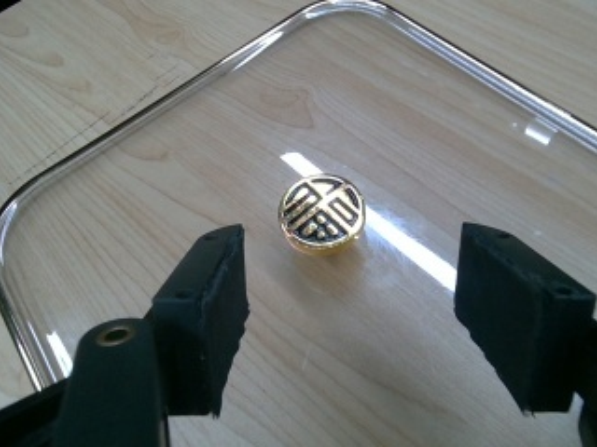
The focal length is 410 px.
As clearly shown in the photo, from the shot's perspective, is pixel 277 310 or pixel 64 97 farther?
pixel 64 97

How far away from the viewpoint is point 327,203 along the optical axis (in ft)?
0.499

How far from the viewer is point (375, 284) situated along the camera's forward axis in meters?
0.165

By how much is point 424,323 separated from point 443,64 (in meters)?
0.144

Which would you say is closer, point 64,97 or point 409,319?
point 409,319

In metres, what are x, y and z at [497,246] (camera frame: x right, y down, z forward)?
(0.041, 0.005, 0.082)

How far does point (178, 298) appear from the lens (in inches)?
2.74

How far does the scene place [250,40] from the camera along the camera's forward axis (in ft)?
0.814

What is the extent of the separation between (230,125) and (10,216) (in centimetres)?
11.9

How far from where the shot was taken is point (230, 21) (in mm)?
260

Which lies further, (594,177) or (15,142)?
(15,142)

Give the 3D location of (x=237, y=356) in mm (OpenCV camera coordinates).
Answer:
(-23, 52, 159)

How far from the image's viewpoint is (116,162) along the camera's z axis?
0.707ft

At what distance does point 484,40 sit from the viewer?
22.2 cm

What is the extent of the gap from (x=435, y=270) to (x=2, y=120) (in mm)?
257

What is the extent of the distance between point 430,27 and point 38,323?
25.2 centimetres

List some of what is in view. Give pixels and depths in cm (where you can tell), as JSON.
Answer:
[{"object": "clear glass tray", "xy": [17, 213]}, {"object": "round gold token", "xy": [323, 213], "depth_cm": 15.1}]

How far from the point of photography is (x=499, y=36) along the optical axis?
0.727 feet
